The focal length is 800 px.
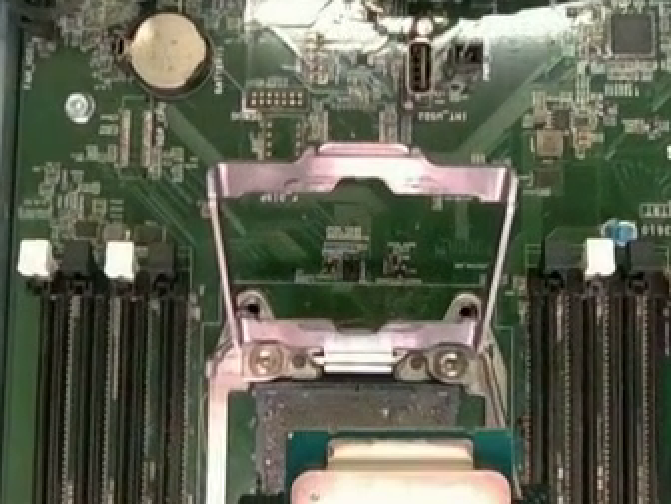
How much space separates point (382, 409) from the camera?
201mm

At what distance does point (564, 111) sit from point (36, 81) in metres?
0.14

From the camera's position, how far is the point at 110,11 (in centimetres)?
20.8

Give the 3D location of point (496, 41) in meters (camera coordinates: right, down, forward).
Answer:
(0.043, -0.056, 0.207)

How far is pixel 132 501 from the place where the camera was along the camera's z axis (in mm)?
203

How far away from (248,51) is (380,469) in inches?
4.45

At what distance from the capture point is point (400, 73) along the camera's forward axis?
20.7 centimetres

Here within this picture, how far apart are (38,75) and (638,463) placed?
184 mm

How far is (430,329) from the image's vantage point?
0.20m

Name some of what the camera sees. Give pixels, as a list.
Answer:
- cpu cover [356,177]

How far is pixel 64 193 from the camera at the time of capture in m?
0.21

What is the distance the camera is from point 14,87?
207mm

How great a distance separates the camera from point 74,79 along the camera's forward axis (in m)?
0.21

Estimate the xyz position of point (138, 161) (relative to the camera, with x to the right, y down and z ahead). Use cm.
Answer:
(-5.1, -2.4, 20.7)

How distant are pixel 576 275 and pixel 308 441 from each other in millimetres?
82
